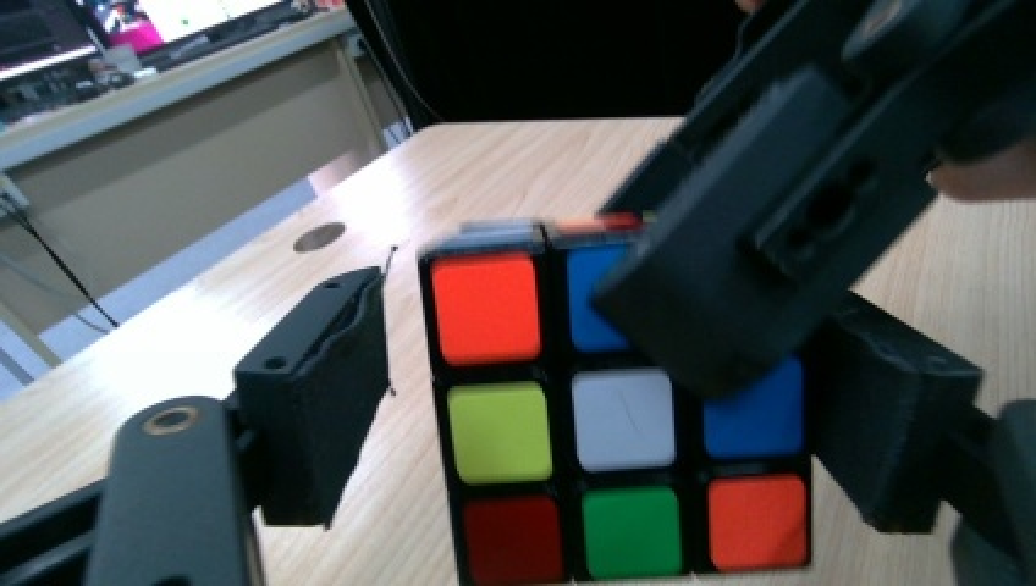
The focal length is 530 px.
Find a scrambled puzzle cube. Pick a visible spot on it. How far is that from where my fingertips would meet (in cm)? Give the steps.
Where the fingertips would meet: at (564, 302), depth: about 11.2 cm
Scrambled puzzle cube: at (619, 479), depth: about 7.7 cm
Forward = object depth - fingertip depth = 7.7 - 11.2 = -3.5 cm
Right of the fingertips: about 0.5 cm
Down from the fingertips: about 2.5 cm
Distance = sqrt(forward^2 + right^2 + down^2) = sqrt((-3.5)^2 + 0.5^2 + 2.5^2) = 4.3 cm
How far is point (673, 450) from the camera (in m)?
0.08
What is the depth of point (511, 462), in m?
0.08
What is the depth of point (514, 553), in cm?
8.0
